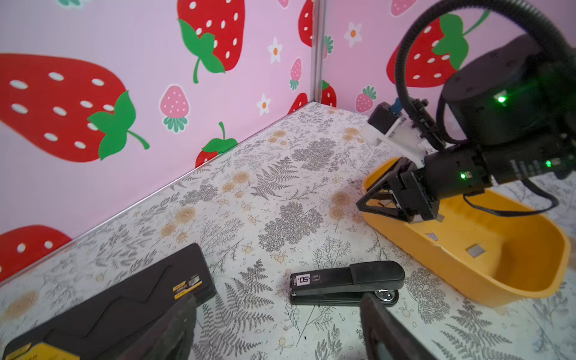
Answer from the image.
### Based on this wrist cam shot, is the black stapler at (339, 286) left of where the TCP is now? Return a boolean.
false

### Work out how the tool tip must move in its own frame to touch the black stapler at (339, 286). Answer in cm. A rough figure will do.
right 8 cm, down 13 cm, forward 12 cm

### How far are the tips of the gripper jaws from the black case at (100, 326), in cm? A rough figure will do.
31 cm

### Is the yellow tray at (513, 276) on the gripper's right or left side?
right

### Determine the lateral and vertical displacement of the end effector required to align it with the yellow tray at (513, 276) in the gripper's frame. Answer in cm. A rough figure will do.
right 33 cm, down 14 cm

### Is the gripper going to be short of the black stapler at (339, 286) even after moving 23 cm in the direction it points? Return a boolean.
false

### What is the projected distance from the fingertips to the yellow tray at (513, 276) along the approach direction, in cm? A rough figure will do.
13 cm

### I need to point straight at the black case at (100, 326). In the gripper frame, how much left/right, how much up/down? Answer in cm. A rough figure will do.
left 23 cm, down 18 cm

